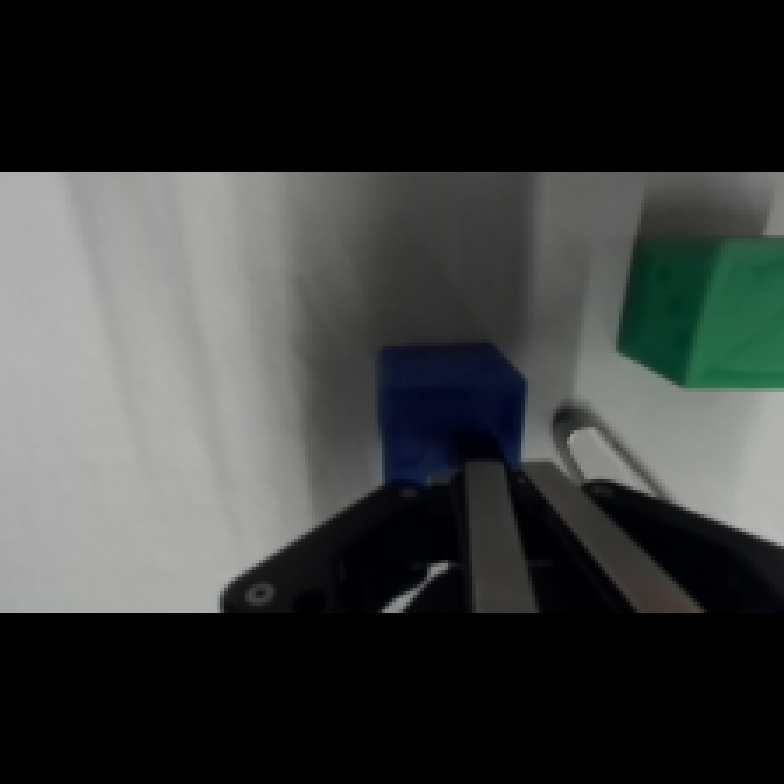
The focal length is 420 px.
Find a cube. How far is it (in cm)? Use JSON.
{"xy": [449, 407], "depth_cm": 15.9}
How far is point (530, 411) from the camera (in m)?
0.215
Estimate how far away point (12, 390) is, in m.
0.206
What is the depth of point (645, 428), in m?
0.220
